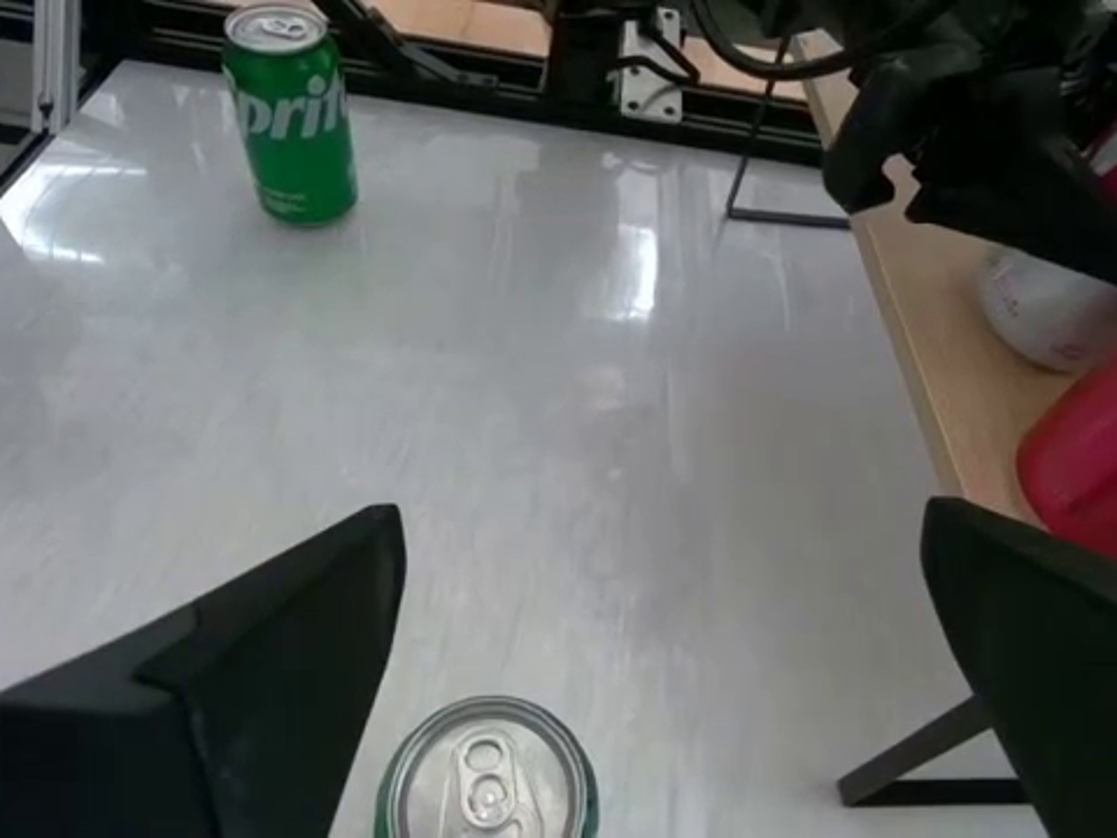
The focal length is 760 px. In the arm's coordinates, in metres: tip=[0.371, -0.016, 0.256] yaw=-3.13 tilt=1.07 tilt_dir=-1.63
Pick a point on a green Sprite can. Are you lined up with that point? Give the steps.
Green Sprite can: pixel (487, 771)
Going straight down, the gripper lands at: (570, 803)
Error right in the image: about -0.024 m
Error up in the image: about 0.006 m
Image right, in the arm's axes = (cos(yaw), sin(yaw)) = (cos(-3.13), sin(-3.13)) = (-1.000, -0.012)
Image up, in the arm's axes = (-sin(yaw), cos(yaw)) = (0.012, -1.000)
Move = error right * image right + error up * image up = -0.024 * (-1.000, -0.012) + 0.006 * (0.012, -1.000) = (0.024, -0.006) m
New position = tip + move = (0.371, -0.016) + (0.024, -0.006) = (0.395, -0.022) m
Length of the move = sqrt(0.024^2 + (-0.006)^2) = 0.025 m
Lined up (within 0.02 m)? 0.025 >= 0.02, so no
